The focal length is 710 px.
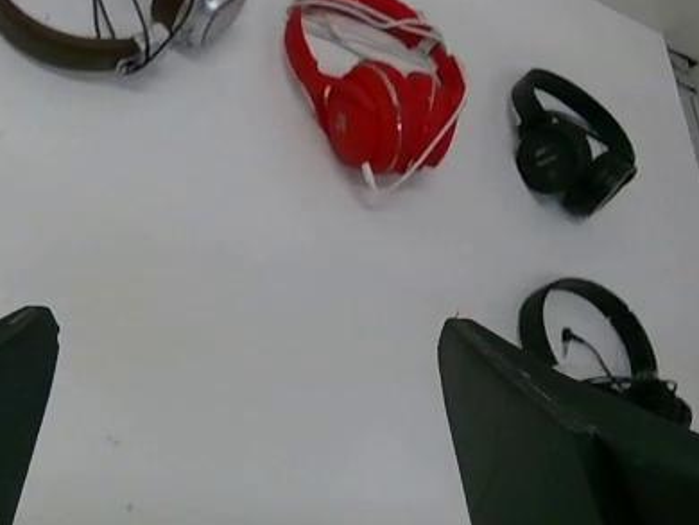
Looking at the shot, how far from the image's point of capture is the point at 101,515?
397mm

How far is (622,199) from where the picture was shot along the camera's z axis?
0.810m

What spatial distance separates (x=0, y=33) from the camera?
460 millimetres

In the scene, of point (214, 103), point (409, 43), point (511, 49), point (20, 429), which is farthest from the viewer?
point (511, 49)

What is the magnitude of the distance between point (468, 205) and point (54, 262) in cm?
38.2

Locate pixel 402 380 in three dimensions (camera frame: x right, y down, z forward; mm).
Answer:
(40, 91, 553)

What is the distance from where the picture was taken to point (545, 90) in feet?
2.603

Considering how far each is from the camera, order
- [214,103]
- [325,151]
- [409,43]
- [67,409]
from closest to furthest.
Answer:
[67,409]
[214,103]
[325,151]
[409,43]

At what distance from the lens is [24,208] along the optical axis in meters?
0.430

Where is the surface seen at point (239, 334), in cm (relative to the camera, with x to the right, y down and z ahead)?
(-7.7, 5.0, 48.7)

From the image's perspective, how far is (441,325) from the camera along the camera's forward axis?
0.596 metres

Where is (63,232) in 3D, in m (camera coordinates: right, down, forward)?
(-0.186, -0.020, 0.440)

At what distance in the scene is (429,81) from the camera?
0.580 meters

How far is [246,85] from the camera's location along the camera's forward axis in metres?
0.567

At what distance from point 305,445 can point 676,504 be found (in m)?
0.437

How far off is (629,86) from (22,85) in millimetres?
735

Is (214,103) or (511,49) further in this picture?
(511,49)

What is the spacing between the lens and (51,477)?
1.274 ft

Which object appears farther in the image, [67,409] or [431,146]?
[431,146]

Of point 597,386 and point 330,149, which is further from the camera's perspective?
point 597,386

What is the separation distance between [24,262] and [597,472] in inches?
16.09

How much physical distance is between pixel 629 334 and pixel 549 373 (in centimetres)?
64.9

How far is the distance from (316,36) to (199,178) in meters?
0.202
